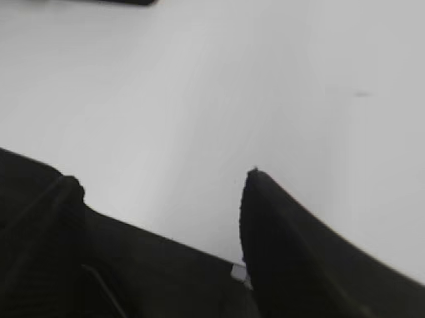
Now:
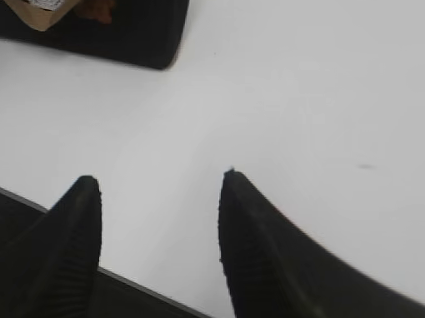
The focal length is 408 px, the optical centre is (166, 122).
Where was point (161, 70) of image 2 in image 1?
[147, 5]
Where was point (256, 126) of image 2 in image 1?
[248, 60]
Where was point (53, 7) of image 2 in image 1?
out of view
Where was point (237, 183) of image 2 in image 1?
on the gripper
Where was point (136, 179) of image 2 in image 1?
[132, 128]
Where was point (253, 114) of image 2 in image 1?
[246, 46]
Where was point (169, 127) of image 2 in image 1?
[160, 71]
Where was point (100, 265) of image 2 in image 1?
[107, 212]
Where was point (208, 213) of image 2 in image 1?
[203, 155]
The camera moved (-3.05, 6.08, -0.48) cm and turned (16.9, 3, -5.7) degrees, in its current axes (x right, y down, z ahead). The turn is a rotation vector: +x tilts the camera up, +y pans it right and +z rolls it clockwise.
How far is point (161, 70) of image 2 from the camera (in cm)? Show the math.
Same point in image 1: (147, 5)
Lens distortion: small
Corrected for the turn = (147, 5) rotated by (-16.9, -3, 5.7) degrees = (132, 126)
Shift in y = 126 - 70 = 56 px
Pixels from centre = 126 - 122 = 4 px
Depth = (focal length × move down - pixels from centre × move ahead) / shift = (408 × 6.08 - 4 × (-0.48)) / 56 = (2480.64 - (-1.92)) / 56 = 2482.56 / 56 = 44.3 cm
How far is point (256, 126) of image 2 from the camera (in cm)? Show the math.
Same point in image 1: (248, 60)
Lens distortion: small
Corrected for the turn = (248, 60) rotated by (-16.9, -3, 5.7) degrees = (226, 188)
Shift in y = 188 - 126 = 62 px
Pixels from centre = 188 - 122 = 66 px
Depth = (focal length × move down - pixels from centre × move ahead) / shift = (408 × 6.08 - 66 × (-0.48)) / 62 = (2480.64 - (-31.68)) / 62 = 2512.32 / 62 = 40.5 cm
